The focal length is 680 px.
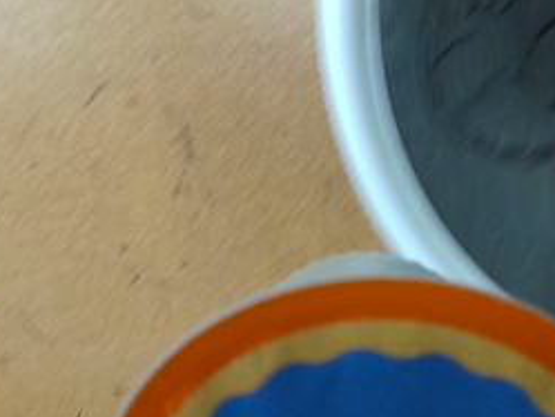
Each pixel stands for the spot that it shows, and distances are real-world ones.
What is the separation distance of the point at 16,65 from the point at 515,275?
0.355 metres

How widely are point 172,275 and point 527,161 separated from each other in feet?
1.084

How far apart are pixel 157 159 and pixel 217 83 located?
72 mm

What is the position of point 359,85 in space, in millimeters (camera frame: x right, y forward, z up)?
(26, 218, 39)

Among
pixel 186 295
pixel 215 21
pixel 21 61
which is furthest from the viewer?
pixel 186 295

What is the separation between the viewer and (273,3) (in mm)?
395

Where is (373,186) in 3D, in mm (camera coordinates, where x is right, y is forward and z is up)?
(32, 227, 7)

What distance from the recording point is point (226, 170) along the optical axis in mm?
452

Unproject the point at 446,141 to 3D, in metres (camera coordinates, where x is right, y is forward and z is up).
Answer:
(0.056, 0.225, 0.022)

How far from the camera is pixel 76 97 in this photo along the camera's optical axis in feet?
1.497

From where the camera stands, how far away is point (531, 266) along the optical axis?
0.237 meters

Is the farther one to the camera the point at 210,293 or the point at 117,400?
the point at 117,400

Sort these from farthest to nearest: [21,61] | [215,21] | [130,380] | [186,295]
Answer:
[130,380] > [186,295] > [21,61] > [215,21]

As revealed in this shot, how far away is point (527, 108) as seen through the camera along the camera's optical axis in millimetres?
214

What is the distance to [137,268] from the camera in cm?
50.9

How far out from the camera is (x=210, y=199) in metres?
0.466

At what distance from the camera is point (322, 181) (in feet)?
1.436

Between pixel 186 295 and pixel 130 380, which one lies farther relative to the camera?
pixel 130 380

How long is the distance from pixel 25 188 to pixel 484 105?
376 millimetres

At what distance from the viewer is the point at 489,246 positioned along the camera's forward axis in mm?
238

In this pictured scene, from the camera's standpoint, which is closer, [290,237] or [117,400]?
[290,237]

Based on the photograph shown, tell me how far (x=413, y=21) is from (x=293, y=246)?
27.1 cm

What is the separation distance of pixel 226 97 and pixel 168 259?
5.38 inches
